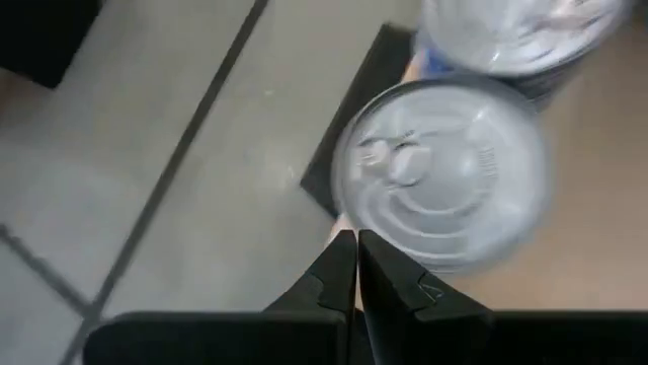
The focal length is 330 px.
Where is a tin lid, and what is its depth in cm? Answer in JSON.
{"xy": [441, 180], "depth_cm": 13.2}
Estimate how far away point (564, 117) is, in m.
0.18
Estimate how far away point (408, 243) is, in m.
0.13
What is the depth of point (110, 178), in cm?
159.2
